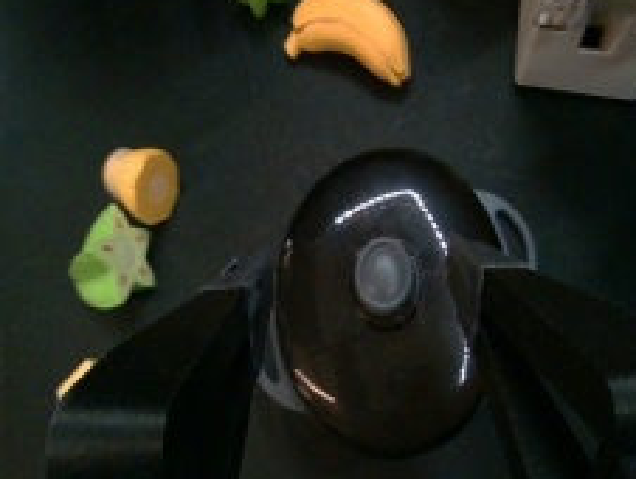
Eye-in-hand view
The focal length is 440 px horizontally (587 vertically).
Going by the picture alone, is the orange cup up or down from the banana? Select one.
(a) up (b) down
b
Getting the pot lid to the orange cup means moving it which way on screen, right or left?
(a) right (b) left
b
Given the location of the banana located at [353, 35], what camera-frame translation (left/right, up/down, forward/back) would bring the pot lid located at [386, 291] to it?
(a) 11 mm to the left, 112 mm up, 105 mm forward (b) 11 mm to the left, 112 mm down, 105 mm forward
a
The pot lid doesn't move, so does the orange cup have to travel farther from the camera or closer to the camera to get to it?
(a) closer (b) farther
a
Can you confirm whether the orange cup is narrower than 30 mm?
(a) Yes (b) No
b
